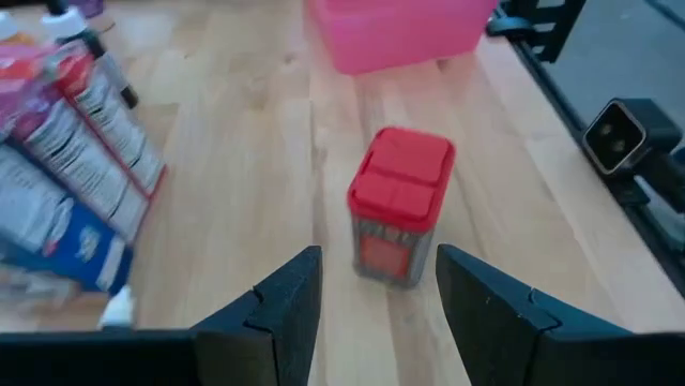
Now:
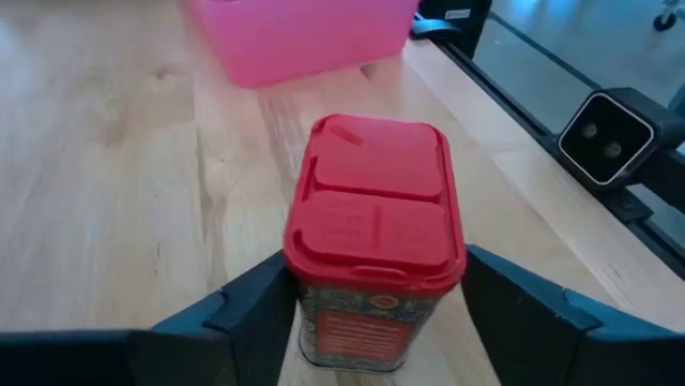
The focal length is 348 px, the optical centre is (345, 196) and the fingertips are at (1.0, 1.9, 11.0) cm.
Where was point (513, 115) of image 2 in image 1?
[557, 110]
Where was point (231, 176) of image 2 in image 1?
[332, 137]
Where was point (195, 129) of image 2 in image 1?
[309, 102]
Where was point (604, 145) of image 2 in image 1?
[613, 142]
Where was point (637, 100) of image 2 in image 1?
[644, 109]
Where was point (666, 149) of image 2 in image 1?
[657, 150]
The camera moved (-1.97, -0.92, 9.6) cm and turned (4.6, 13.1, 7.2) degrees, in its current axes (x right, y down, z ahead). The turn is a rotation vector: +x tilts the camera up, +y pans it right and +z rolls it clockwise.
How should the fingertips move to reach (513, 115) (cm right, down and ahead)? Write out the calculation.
Match in image 1: (557, 110)
Lens distortion: small
Corrected for the turn = (557, 110) rotated by (-4.6, -13.1, -7.2) degrees = (448, 128)
Disparity in x = 448 - 513 = -65 px
Pixels from centre = 448 - 345 = 103 px
Depth = (focal length * move right - pixels from centre * move ahead) / disparity = (348 * (-1.97) - 103 * 9.6) / (-65) = (-685.56 - 988.8) / (-65) = -1674.36 / (-65) = 25.8 cm
Right of the camera = (x - centre x) * depth / focal length = (513 - 345) * 25.8 / 348 = 12.5 cm
Down from the camera = (y - centre y) * depth / focal length = (115 - 196) * 25.8 / 348 = -6.0 cm
From the fingertips = (right, down, depth) - fingertips = (12.5, -6.0, 25.8) - (1.0, 1.9, 11.0) = (11.5, -7.9, 14.8) cm
Would the fingertips close on that exact spot? no
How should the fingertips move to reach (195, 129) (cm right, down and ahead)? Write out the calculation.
Match in image 1: (309, 102)
Lens distortion: small, but the parallax is too slight for a reliable depth
Depth ≈ 23.8 cm
Right of the camera = (x - centre x) * depth / focal length = (195 - 345) * 23.8 / 348 = -10.3 cm
Down from the camera = (y - centre y) * depth / focal length = (129 - 196) * 23.8 / 348 = -4.6 cm
From the fingertips = (right, down, depth) - fingertips = (-10.3, -4.6, 23.8) - (1.0, 1.9, 11.0) = (-11.3, -6.5, 12.8) cm
Would the fingertips close on that exact spot? no
